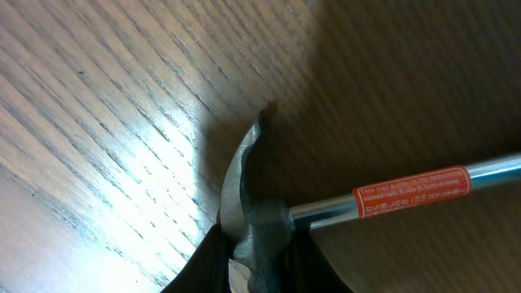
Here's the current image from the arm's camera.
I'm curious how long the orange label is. Roughly 38 mm
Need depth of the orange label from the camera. Roughly 83 mm
